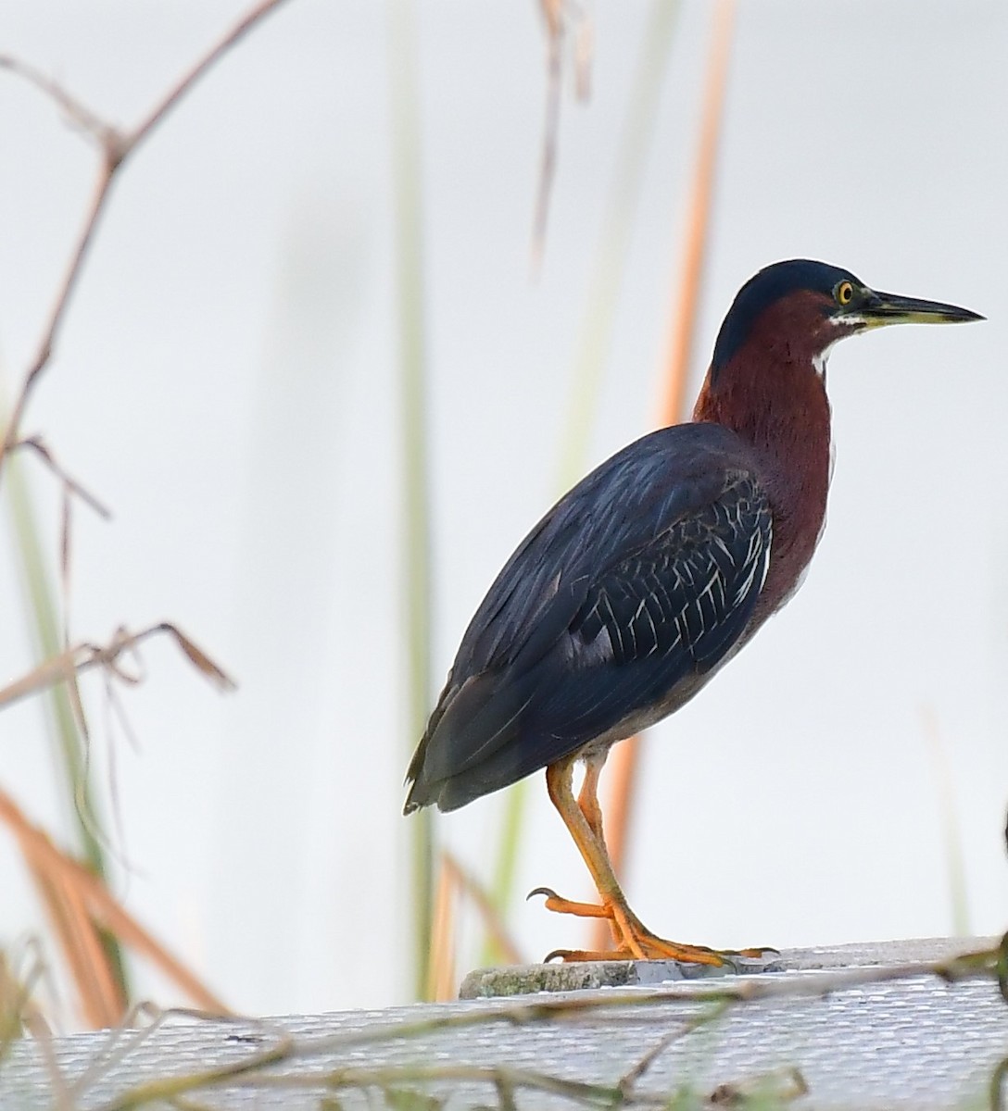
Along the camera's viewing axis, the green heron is 128 cm out.
